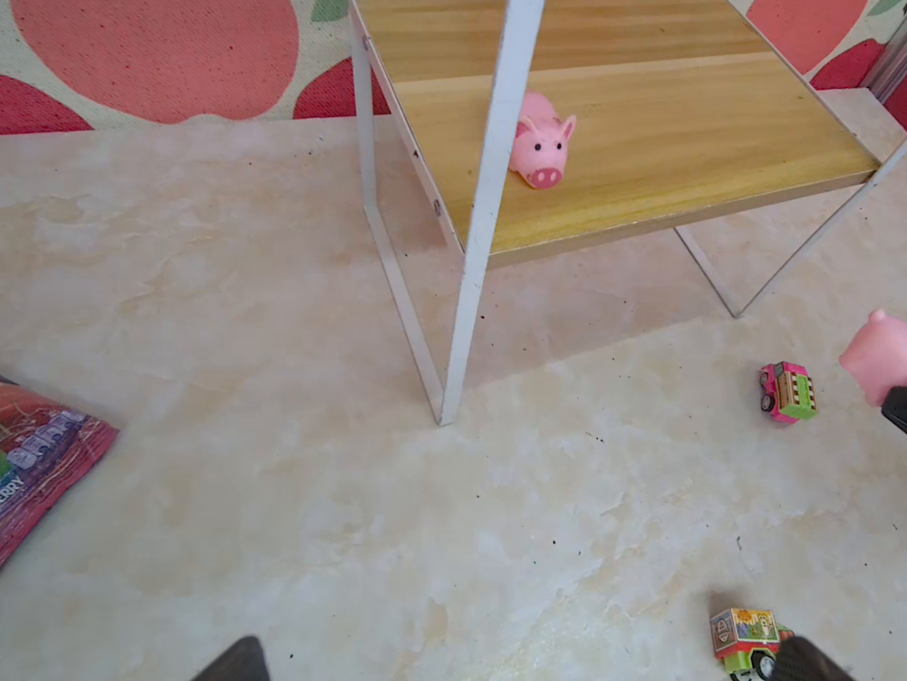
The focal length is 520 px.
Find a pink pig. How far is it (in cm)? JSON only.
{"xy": [542, 135], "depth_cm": 24.8}
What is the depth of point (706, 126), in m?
0.323
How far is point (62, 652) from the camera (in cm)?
26.9
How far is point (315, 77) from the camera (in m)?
0.476
